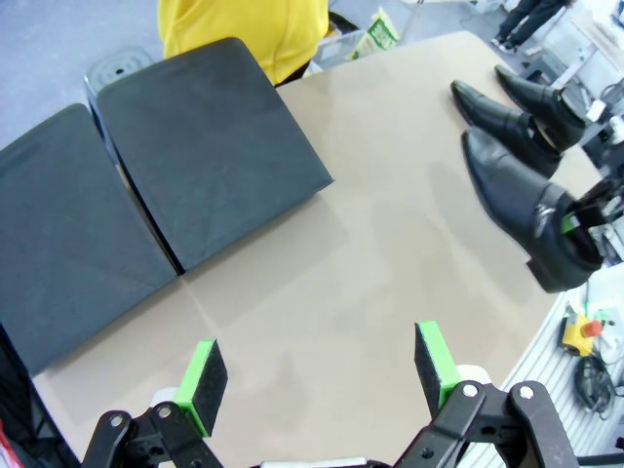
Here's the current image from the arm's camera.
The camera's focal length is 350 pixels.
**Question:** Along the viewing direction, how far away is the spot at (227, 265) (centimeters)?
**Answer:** It's 43.6 cm away.

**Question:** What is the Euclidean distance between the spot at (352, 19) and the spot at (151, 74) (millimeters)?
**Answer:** Roughly 2220 mm.

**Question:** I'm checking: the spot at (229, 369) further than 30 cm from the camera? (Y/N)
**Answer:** Y

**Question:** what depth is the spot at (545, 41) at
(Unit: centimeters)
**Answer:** Roughly 277.7 cm from the viewpoint.

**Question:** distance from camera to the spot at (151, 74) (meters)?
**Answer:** Looks like 0.374 m.

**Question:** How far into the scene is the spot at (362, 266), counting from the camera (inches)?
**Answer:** 18.8 in.

